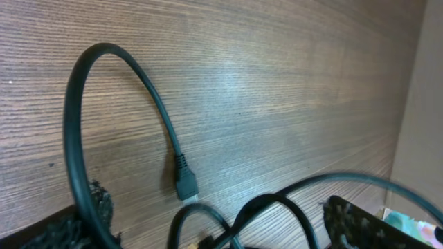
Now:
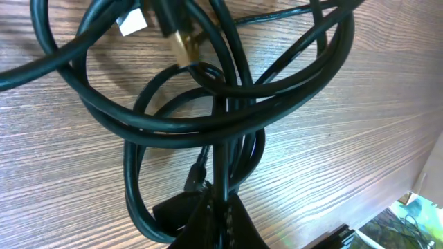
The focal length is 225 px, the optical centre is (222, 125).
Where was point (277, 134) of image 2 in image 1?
[273, 172]
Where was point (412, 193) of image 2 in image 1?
[385, 208]
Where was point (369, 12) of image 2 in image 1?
[321, 82]
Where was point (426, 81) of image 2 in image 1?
[372, 117]
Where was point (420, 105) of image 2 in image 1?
[372, 135]
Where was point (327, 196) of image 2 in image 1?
[314, 217]
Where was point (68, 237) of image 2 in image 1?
out of view
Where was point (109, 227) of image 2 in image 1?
out of view
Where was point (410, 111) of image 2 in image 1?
[365, 140]
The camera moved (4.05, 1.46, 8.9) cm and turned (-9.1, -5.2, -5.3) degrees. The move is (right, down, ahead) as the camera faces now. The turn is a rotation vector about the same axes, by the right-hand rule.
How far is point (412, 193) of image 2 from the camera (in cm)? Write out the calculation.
Match in image 1: (385, 208)
Lens distortion: small
With the camera's turn undone = (385, 208) rotated by (9.1, 5.2, 5.3) degrees = (402, 189)
Parallax in x = 402 - 412 = -10 px
Pixels from centre = 402 - 222 = 180 px
Depth = (focal length × move right - pixels from centre × move ahead) / parallax = (225 × 4.05 - 180 × 8.9) / (-10) = (911.25 - 1602) / (-10) = -690.75 / (-10) = 69.1 cm
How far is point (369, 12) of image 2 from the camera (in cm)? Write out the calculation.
Match in image 1: (321, 82)
Lens distortion: small
With the camera's turn undone = (321, 82) rotated by (9.1, 5.2, 5.3) degrees = (357, 52)
Parallax in y = 52 - 12 = 40 px
Pixels from centre = 52 - 125 = -73 px
Depth = (focal length × move down - pixels from centre × move ahead) / parallax = (225 × 1.46 - (-73) × 8.9) / 40 = (328.5 - (-649.7)) / 40 = 978.2 / 40 = 24.5 cm
